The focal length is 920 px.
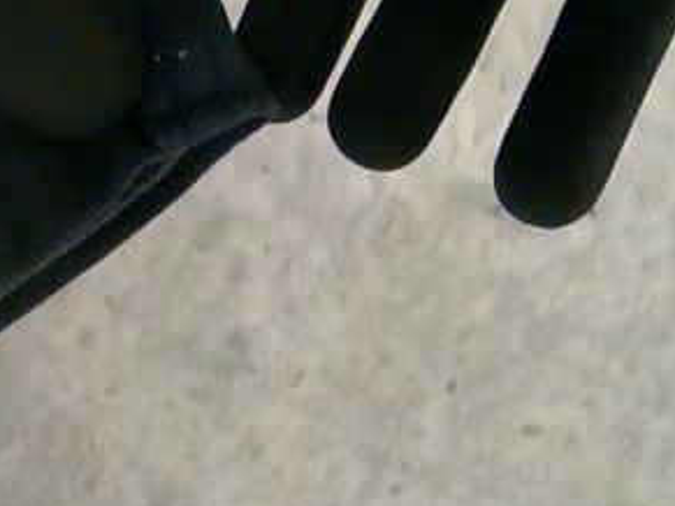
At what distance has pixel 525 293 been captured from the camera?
1.825 feet

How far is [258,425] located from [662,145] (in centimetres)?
29.8

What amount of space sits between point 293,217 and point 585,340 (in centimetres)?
18.9

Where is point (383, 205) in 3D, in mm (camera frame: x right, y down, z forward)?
(27, -30, 558)

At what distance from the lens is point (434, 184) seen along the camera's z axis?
551 mm

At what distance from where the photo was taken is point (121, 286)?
1.941ft

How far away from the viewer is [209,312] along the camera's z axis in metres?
0.587

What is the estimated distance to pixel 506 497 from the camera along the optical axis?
0.585 metres

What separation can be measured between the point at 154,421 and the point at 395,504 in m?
0.165

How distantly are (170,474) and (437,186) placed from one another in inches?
10.19

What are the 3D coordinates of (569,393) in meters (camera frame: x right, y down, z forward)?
(0.138, 0.083, 0.567)

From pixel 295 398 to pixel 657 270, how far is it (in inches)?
9.09

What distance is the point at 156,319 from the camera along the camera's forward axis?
592 millimetres

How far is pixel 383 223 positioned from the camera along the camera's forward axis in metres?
0.560

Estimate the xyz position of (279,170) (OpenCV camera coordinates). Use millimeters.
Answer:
(-36, -52, 565)

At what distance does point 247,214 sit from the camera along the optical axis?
57.2 cm

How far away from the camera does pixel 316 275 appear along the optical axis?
573mm

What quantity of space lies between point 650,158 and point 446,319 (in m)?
0.150
